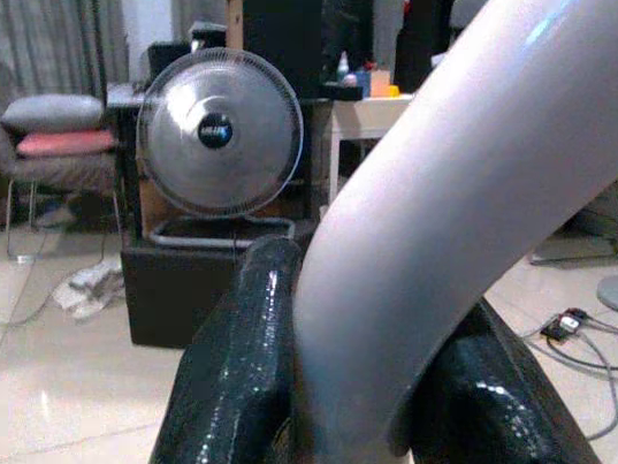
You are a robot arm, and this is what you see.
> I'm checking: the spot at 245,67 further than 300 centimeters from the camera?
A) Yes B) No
B
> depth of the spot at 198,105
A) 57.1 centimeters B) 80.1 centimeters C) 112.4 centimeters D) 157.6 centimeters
C
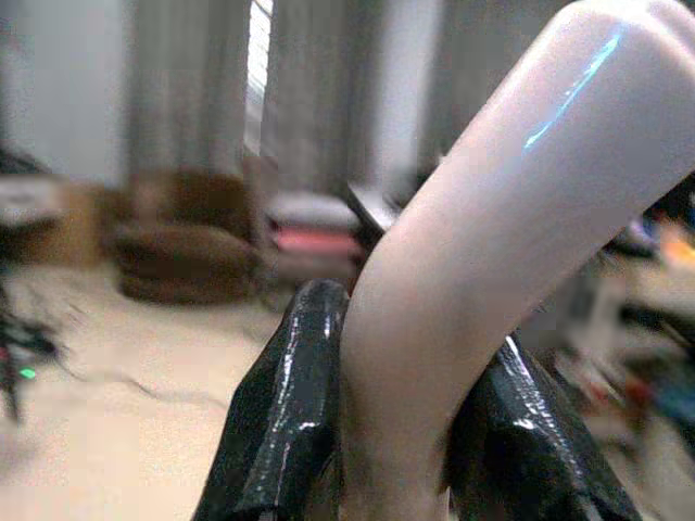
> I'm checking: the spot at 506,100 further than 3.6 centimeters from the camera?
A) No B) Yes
B
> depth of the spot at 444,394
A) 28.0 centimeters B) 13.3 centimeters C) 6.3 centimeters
C
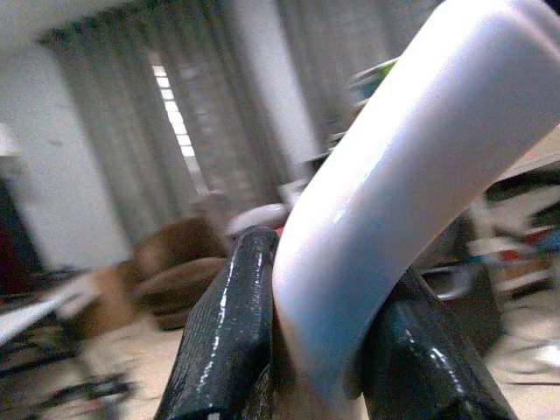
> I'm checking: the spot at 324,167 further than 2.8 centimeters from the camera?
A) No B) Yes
B
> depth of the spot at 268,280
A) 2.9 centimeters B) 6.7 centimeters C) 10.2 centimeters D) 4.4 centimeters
B
